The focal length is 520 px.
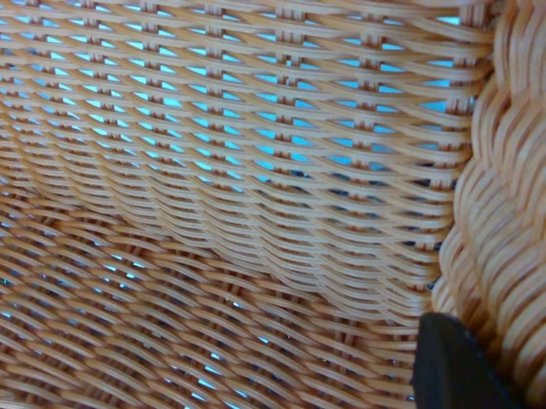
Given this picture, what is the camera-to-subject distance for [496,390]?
0.091 metres

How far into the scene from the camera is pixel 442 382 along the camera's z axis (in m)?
0.094

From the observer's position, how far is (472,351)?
10.3cm

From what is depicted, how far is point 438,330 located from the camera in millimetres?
112

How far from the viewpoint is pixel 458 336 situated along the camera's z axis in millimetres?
108
